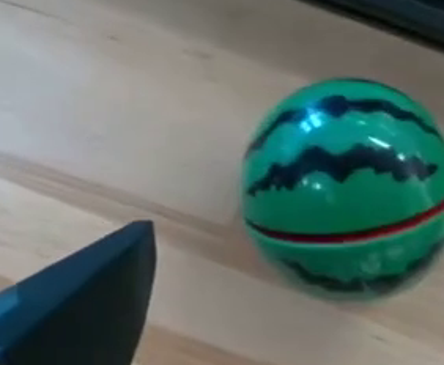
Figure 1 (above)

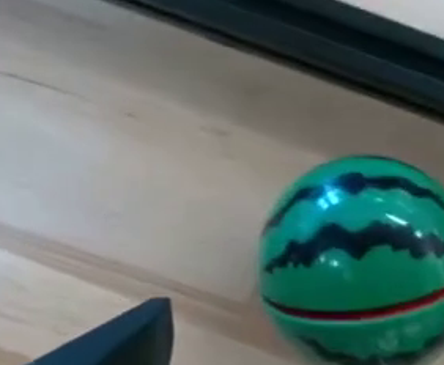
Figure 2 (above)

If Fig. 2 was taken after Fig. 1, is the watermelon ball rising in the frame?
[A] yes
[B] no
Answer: [B] no
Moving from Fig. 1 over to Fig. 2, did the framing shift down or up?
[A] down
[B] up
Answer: [B] up
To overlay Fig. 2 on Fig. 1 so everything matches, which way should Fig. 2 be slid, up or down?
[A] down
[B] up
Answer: [B] up
